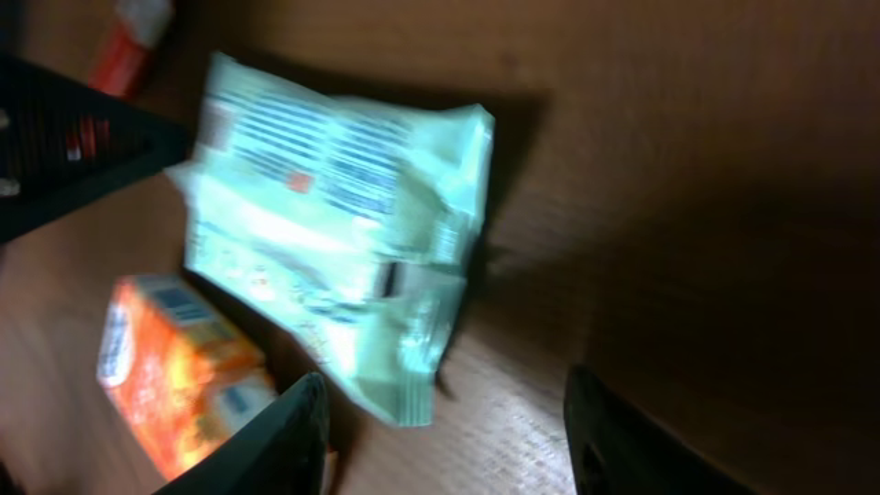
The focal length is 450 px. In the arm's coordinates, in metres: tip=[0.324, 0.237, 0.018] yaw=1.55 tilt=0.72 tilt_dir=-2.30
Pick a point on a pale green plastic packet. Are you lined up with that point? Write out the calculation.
Pale green plastic packet: pixel (332, 183)
Where the gripper would land, going straight down: (492, 379)
Gap right in the image ≈ -0.032 m
Gap up in the image ≈ 0.050 m
Image right, in the arm's axes = (cos(yaw), sin(yaw)) = (cos(1.55), sin(1.55)) = (0.021, 1.000)
Image up, in the arm's axes = (-sin(yaw), cos(yaw)) = (-1.000, 0.021)
Move = gap right * image right + gap up * image up = -0.032 * (0.021, 1.000) + 0.050 * (-1.000, 0.021) = (-0.051, -0.031) m
Goal = tip + move = (0.324, 0.237) + (-0.051, -0.031) = (0.273, 0.206) m
Distance to move = sqrt((-0.051)^2 + (-0.031)^2) = 0.060 m
Lined up (within 0.02 m)? 0.060 >= 0.02, so no
